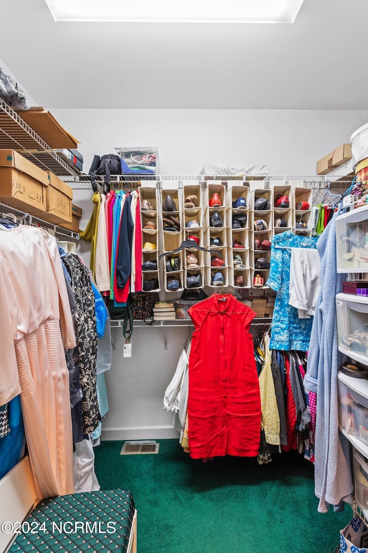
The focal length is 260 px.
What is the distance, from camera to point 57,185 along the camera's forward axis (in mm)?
1674

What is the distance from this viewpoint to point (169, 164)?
2.47 meters

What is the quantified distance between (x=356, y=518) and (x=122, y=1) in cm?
299

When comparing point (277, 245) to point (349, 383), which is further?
point (277, 245)

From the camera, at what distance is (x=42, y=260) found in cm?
118

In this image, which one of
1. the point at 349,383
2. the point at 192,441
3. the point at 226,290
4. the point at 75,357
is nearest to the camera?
the point at 349,383

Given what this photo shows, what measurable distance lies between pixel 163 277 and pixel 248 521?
5.99 feet

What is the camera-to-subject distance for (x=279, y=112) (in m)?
2.51

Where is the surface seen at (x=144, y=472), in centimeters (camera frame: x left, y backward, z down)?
(31, -206, 154)

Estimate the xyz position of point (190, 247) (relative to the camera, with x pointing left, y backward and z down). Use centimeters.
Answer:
(-5, -207, -23)

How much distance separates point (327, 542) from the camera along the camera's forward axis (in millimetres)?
1520

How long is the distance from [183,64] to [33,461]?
254 centimetres

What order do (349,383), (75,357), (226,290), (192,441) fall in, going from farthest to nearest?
(226,290) > (192,441) > (75,357) > (349,383)

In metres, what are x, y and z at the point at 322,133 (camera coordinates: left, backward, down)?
(-1.33, -2.52, -1.38)

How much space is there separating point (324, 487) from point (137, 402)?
171 cm

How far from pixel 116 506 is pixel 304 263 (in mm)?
1876

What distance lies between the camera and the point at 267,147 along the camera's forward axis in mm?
2504

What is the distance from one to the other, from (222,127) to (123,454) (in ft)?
10.2

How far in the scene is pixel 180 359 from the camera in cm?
216

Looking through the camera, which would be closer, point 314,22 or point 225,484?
point 314,22

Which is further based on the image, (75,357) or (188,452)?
(188,452)

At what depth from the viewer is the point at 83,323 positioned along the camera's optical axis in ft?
5.09

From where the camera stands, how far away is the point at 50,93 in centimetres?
225
